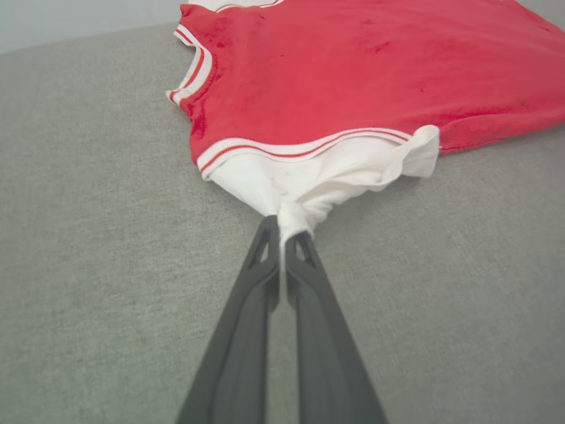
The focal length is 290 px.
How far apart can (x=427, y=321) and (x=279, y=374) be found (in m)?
0.09

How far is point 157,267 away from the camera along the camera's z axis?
0.17m

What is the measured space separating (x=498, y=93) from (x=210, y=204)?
0.26 metres

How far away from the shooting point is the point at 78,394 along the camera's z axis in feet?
0.47

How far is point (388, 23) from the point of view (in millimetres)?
296

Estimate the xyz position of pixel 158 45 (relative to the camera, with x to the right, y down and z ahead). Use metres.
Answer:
(-0.134, -0.181, 0.308)

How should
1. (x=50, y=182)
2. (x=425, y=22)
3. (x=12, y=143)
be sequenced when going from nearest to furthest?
(x=50, y=182), (x=12, y=143), (x=425, y=22)

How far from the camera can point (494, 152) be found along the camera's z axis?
208mm

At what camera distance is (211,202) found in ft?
0.63

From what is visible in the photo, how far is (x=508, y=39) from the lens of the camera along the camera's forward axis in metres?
0.28

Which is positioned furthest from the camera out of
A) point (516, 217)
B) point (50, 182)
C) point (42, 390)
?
point (50, 182)

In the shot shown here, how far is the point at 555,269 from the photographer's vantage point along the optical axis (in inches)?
6.66

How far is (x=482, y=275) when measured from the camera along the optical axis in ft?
0.55

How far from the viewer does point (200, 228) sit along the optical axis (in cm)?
18.2

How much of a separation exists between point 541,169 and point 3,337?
361 millimetres

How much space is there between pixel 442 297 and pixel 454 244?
35mm

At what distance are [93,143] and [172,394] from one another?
0.608 ft

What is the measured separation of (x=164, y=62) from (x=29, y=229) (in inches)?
7.65

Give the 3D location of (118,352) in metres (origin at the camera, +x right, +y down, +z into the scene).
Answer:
(-0.083, 0.072, 0.151)

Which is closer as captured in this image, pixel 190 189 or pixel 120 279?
pixel 120 279

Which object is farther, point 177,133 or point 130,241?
point 177,133

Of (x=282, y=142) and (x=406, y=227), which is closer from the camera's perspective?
(x=406, y=227)

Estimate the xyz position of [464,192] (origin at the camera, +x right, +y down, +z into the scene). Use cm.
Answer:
(12.6, -1.4, 19.2)
